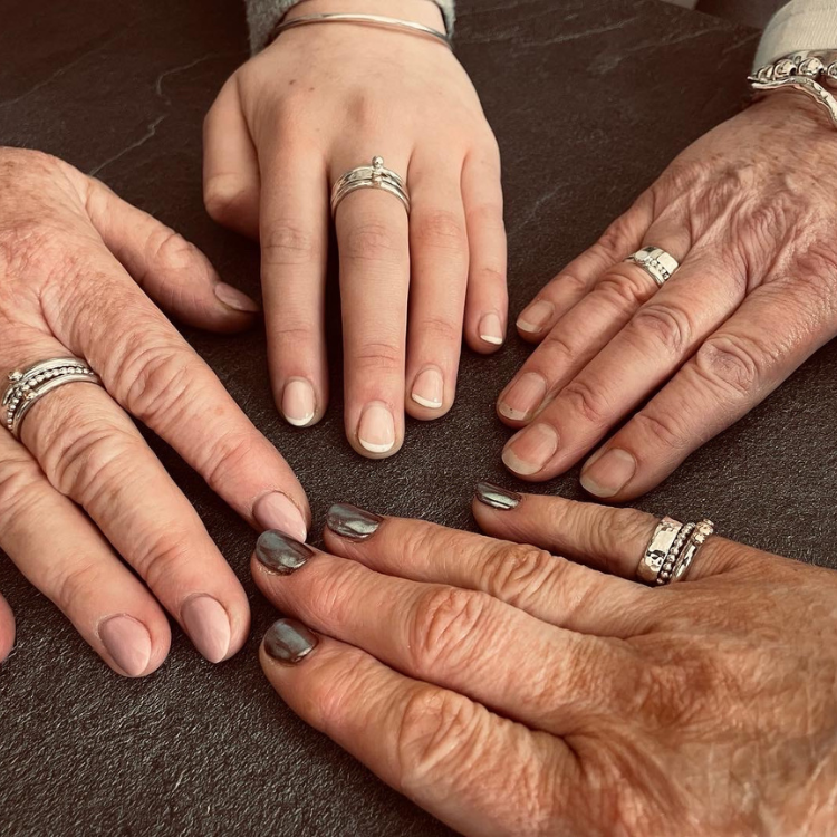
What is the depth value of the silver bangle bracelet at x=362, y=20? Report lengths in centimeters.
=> 40.2 cm.
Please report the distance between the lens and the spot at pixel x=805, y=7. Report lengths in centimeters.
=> 38.5 cm.
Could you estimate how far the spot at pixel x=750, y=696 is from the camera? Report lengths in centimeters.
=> 24.3 cm.
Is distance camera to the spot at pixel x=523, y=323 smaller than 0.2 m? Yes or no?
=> No.
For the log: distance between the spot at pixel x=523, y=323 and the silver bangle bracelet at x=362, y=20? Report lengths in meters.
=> 0.129 m.
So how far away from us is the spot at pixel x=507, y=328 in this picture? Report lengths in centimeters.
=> 34.7 cm.
